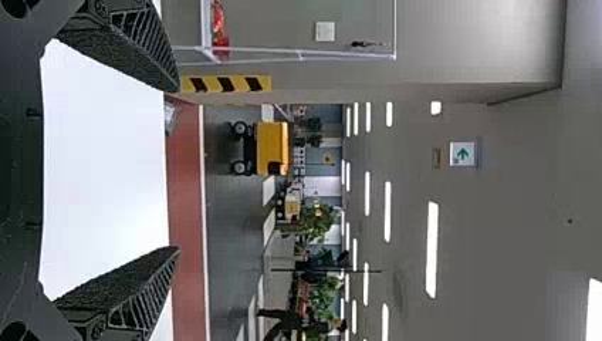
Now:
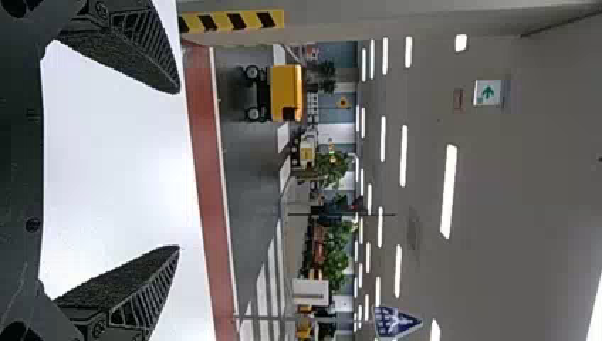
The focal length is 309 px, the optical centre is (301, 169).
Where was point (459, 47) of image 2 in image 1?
[434, 111]
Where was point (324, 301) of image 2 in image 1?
out of view
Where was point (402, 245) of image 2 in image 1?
[388, 303]
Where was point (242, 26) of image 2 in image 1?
[230, 89]
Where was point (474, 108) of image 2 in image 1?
[451, 168]
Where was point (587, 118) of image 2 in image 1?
[552, 182]
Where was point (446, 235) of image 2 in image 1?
[432, 293]
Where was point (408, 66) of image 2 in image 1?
[389, 125]
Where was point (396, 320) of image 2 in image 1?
out of view
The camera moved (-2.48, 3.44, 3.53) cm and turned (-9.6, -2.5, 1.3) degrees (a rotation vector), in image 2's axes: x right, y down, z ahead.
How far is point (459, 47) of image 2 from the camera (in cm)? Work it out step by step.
Same point in image 1: (434, 111)
Lens distortion: small
With the camera's turn undone = (434, 111) rotated by (9.6, 2.5, -1.3) degrees = (455, 50)
Shift in x = 455 - 459 = -4 px, too small to triangulate
Depth by eye ~ 369.4 cm
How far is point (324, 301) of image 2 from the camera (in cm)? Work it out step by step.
Same point in image 1: out of view, so can't triangulate
Depth by eye ~ 737.2 cm
